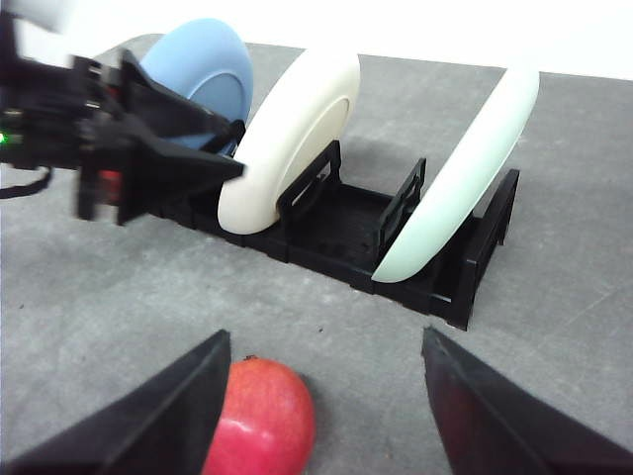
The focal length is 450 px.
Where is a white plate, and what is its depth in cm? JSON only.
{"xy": [487, 143], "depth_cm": 25.3}
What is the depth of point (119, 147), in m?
0.255
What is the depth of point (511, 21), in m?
0.627
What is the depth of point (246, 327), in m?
0.384
